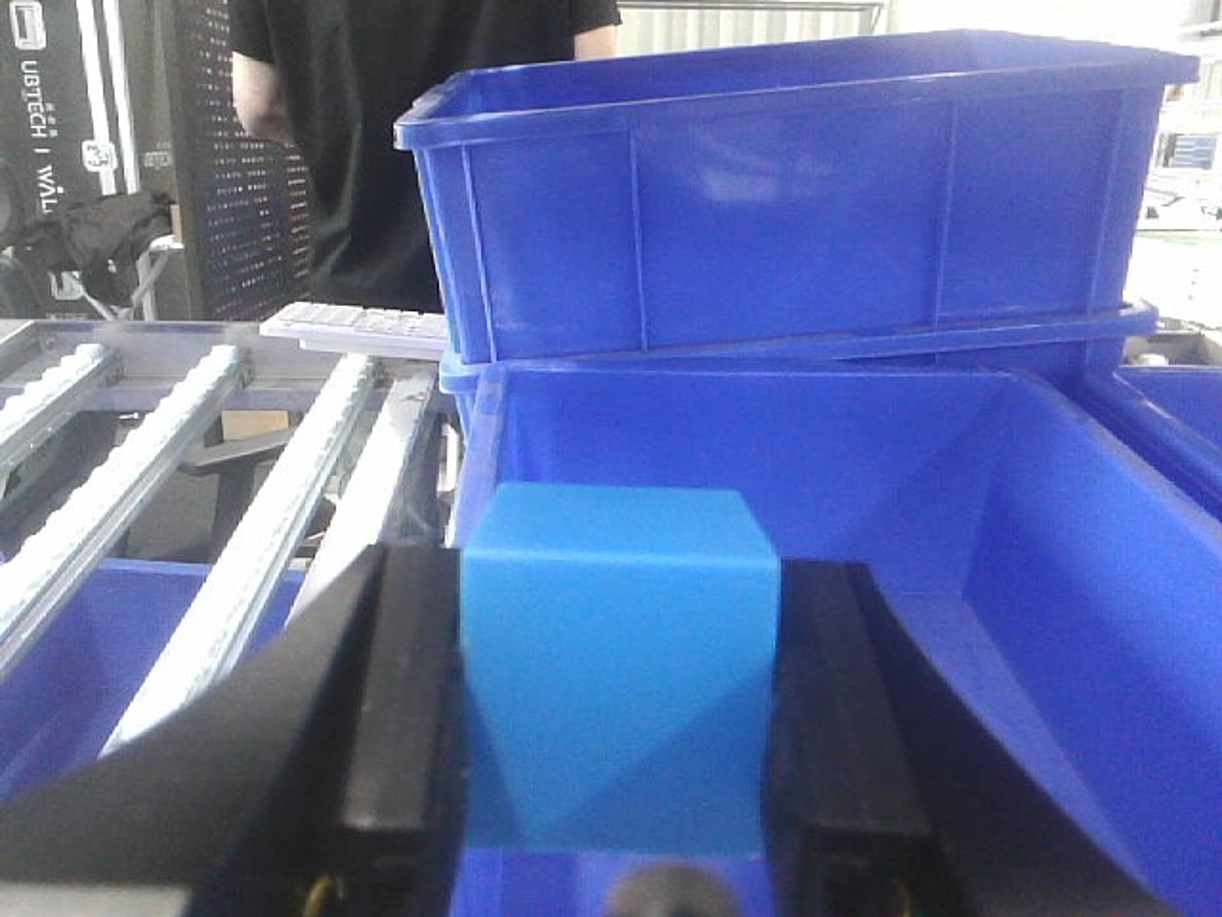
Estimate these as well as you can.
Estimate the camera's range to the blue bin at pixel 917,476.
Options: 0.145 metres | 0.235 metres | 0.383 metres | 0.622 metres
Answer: 0.622 metres
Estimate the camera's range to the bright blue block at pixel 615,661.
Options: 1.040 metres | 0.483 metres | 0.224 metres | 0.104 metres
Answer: 0.104 metres
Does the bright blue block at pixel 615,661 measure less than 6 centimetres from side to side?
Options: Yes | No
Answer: Yes
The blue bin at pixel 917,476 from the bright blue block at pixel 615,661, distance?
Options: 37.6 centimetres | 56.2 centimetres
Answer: 56.2 centimetres
